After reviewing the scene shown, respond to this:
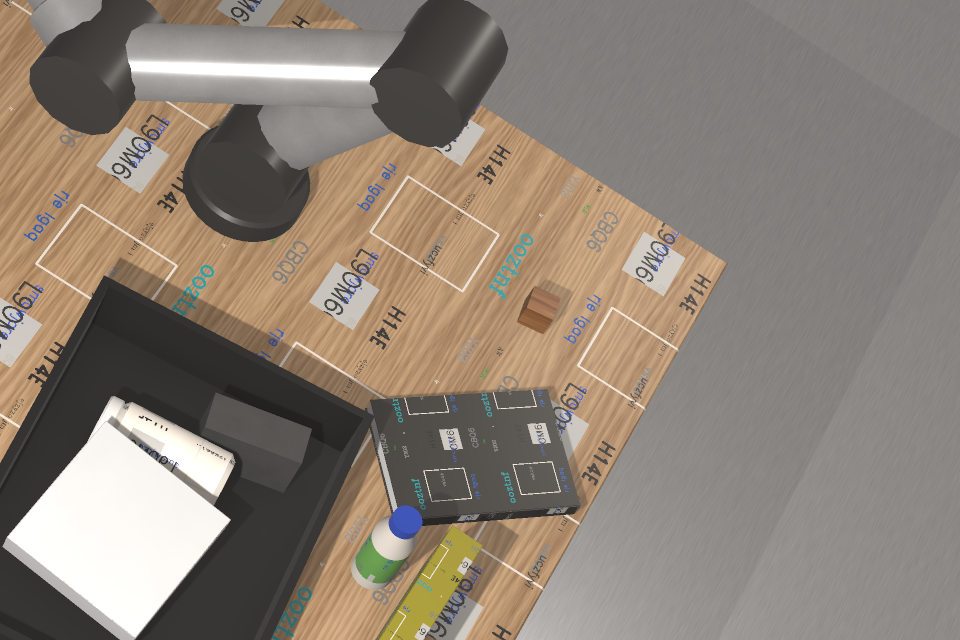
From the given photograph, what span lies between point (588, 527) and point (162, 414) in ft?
3.741

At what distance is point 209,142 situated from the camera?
124.94 inches

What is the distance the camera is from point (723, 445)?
14.062 feet

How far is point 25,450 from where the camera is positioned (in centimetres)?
304.3

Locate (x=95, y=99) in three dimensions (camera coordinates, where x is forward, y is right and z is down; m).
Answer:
(3.010, -0.368, -0.211)

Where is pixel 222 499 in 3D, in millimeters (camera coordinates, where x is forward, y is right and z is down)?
(3089, -253, 176)

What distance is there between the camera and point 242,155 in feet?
10.356

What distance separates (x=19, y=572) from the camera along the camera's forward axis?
297.4 centimetres

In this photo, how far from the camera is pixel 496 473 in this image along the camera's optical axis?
10.482 ft

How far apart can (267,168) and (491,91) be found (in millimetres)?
1338

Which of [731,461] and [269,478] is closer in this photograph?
[269,478]

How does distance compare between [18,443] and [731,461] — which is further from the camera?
[731,461]

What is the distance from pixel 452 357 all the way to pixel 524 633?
844mm

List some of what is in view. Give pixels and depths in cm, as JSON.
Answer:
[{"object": "block", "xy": [538, 310], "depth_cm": 330.1}]

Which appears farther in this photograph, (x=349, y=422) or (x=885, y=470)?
(x=885, y=470)

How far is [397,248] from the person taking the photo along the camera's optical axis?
331.8 cm

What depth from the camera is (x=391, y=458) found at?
3.161 meters

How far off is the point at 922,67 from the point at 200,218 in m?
1.823
